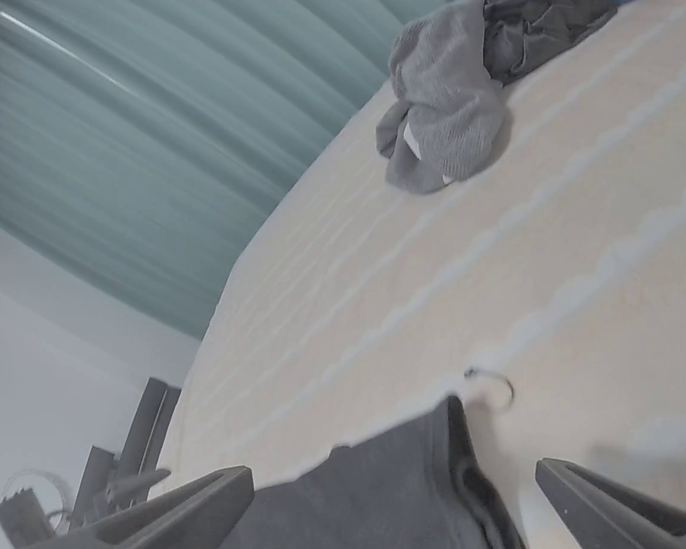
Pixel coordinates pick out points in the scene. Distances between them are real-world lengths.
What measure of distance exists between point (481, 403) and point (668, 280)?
10.4 centimetres

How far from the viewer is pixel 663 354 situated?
77 mm

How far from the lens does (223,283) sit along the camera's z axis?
213.4 cm

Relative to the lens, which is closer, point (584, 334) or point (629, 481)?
point (629, 481)

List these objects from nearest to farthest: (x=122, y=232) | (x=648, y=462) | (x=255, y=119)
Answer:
1. (x=648, y=462)
2. (x=255, y=119)
3. (x=122, y=232)

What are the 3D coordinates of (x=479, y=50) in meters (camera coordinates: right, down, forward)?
(0.132, -0.237, 0.270)

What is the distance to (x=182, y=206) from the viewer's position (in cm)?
174.9

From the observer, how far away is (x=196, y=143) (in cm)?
150.5

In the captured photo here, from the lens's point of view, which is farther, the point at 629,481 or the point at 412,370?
the point at 412,370

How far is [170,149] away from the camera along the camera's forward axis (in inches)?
59.94

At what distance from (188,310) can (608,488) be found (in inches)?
102.79

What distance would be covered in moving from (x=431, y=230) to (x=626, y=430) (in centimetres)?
20.6

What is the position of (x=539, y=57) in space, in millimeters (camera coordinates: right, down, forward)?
(193, -234, 254)

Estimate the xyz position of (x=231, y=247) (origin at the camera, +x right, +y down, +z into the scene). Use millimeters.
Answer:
(-693, -173, 1933)

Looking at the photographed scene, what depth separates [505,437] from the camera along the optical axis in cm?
11.5

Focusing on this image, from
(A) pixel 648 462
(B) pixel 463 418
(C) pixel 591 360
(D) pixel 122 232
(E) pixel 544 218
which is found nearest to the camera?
(A) pixel 648 462

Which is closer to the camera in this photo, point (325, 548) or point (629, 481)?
point (629, 481)

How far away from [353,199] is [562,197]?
0.351 meters

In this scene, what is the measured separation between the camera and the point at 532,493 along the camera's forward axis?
91 millimetres

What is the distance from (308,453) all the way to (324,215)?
432 millimetres

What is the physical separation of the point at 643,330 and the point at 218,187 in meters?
1.839

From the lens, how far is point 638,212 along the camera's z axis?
0.367 ft

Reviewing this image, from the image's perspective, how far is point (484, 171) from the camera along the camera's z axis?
241 millimetres
